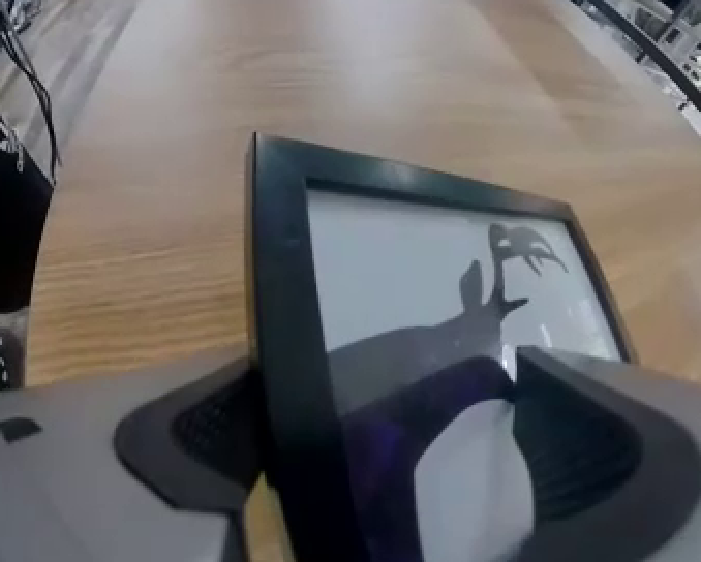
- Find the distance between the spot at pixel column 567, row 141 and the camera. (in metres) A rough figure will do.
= 0.23
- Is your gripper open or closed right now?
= Your gripper is partly open, with its two fingers apart on either side of a dark frame's edge.
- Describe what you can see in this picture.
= Two grey and black gripper fingers reach toward a black picture frame showing a dark silhouette of an antlered deer, above a light wood-grain tabletop.
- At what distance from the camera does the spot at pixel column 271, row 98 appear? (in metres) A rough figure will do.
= 0.20
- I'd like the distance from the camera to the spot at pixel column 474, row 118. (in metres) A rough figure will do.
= 0.22
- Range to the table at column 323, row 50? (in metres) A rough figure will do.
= 0.23
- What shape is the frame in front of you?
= Rectangular, with straight sides
